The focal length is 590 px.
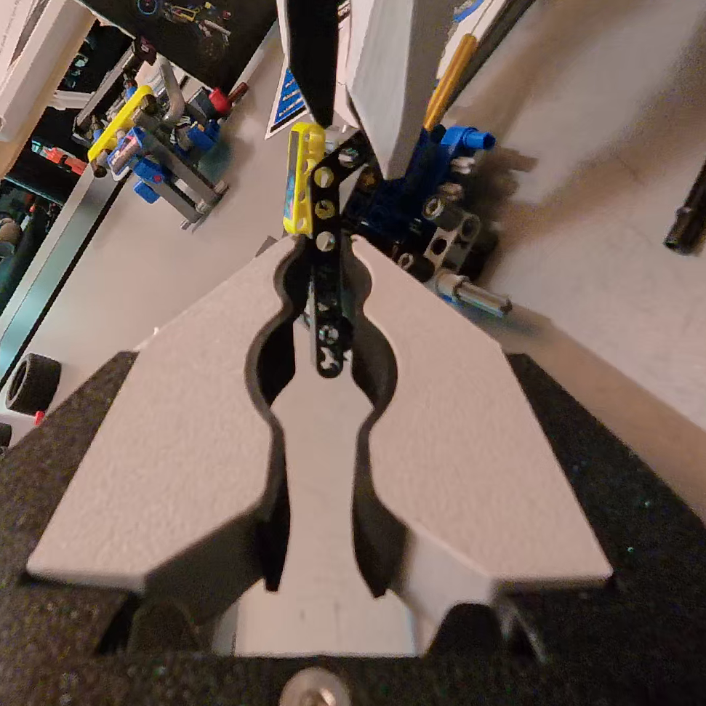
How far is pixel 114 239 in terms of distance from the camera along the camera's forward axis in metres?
0.44

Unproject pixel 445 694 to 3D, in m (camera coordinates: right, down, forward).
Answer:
(0.008, 0.029, 0.054)

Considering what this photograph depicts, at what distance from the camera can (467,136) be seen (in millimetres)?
163

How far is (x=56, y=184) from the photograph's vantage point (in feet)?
2.67

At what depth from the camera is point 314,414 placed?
20.1cm

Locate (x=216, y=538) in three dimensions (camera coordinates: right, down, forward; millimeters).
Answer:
(-16, 21, 69)

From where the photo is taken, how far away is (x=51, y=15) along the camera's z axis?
1.157 feet

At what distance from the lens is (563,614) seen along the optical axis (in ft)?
0.21

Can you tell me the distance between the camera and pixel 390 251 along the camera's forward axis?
0.541ft

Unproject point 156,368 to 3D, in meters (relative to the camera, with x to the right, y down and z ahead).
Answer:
(-0.032, 0.002, 0.092)

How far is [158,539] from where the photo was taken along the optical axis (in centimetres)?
6.9

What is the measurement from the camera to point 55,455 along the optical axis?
0.253ft
